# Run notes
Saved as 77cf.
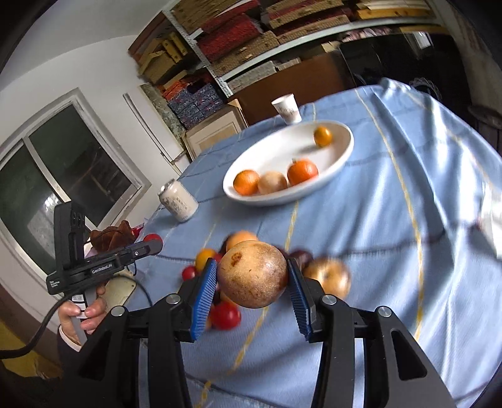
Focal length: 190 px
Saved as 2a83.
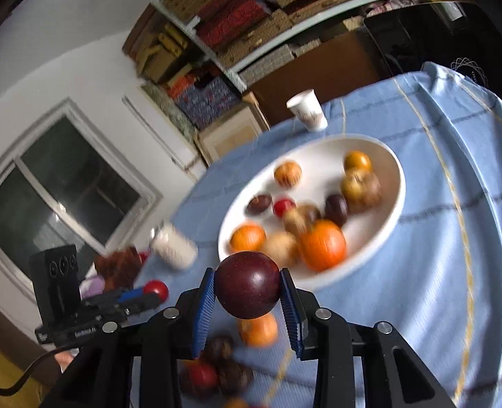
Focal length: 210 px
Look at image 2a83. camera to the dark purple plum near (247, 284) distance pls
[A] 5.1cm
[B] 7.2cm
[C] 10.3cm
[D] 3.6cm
C
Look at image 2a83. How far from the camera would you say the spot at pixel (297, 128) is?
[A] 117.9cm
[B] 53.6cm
B
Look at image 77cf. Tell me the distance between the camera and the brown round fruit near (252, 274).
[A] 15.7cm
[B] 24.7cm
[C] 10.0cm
C
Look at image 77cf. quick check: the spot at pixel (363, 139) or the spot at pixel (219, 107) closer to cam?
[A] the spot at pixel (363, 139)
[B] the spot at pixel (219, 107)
A
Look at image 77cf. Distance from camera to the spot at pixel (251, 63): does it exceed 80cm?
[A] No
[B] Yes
B
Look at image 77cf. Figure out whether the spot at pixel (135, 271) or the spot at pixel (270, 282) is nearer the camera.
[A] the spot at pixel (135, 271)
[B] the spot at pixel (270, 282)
B
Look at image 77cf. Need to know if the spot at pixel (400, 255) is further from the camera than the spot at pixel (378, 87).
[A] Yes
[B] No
B
